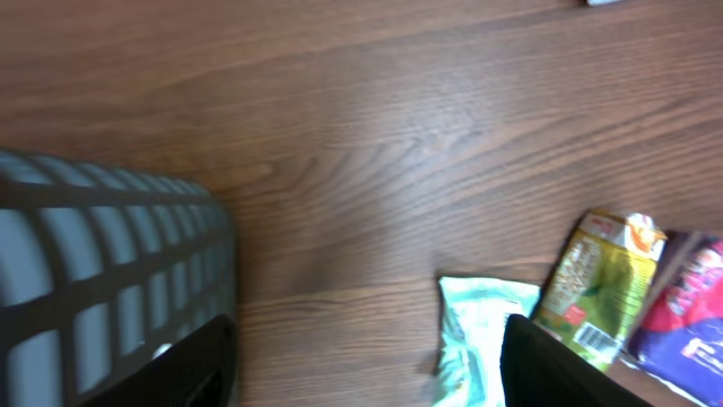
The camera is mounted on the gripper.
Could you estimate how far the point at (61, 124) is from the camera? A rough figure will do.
The point at (61, 124) sits about 13 in away.

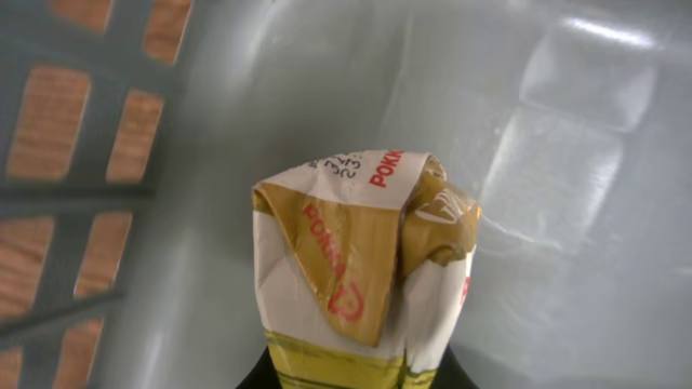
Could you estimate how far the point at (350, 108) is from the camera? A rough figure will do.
The point at (350, 108) sits about 5 in away.

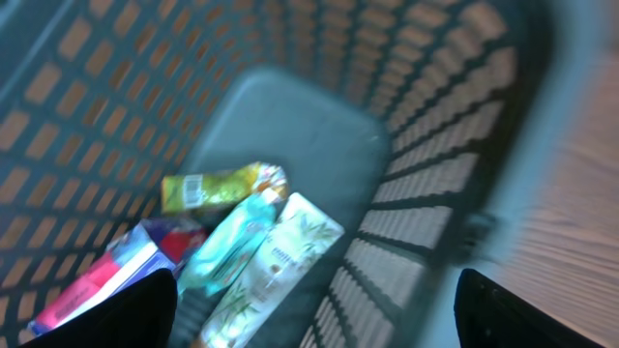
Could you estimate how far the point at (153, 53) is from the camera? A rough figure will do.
The point at (153, 53) sits about 11 in away.

